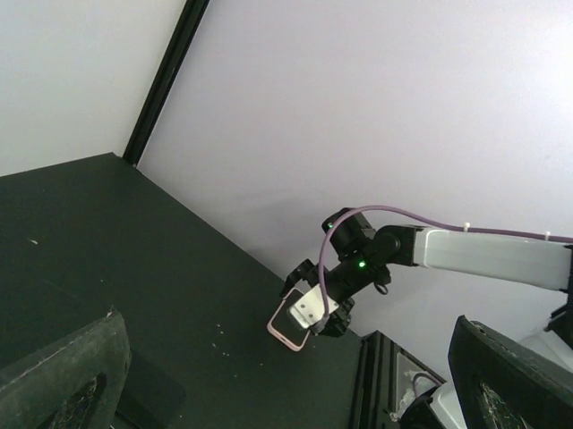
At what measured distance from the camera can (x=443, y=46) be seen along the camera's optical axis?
0.606 m

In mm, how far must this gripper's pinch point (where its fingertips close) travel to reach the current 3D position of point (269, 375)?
523

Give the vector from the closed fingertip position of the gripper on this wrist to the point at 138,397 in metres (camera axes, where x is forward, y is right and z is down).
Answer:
(0.337, -0.186, 0.191)

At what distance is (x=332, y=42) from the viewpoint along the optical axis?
0.655 metres

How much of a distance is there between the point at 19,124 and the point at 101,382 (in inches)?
24.06

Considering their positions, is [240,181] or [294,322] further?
[240,181]

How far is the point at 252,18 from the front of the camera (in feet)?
2.231

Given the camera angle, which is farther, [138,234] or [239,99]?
[239,99]

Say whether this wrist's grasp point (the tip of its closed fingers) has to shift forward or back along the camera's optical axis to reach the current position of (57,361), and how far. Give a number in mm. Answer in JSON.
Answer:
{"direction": "back", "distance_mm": 27}

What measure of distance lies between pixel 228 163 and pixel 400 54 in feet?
1.352

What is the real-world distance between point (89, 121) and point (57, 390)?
28.16 inches

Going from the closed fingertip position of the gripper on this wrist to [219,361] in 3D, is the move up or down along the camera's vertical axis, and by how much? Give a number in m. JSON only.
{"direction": "down", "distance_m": 0.189}

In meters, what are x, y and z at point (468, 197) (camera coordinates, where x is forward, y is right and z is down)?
(0.677, 0.349, -0.036)

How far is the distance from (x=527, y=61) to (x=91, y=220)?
78.5 centimetres

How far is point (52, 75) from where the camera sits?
0.532 meters

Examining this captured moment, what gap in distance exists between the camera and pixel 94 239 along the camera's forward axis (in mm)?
578

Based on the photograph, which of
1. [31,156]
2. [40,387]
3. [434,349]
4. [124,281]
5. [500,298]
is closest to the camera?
[40,387]

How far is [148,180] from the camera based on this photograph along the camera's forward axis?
0.786 meters

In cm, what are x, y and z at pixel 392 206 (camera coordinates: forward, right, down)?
(72.1, 21.4, -2.0)

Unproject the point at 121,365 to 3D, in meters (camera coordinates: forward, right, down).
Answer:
(0.092, -0.044, 0.039)

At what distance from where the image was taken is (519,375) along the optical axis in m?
0.067

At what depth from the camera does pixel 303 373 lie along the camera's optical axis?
0.610 m

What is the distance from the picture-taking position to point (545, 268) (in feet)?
1.303

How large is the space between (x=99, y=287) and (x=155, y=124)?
43.7 centimetres

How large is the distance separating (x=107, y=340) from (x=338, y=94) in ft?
2.194

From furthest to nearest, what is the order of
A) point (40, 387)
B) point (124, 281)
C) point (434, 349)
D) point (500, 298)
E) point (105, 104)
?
point (434, 349) > point (500, 298) > point (105, 104) > point (124, 281) > point (40, 387)

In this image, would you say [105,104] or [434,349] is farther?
[434,349]
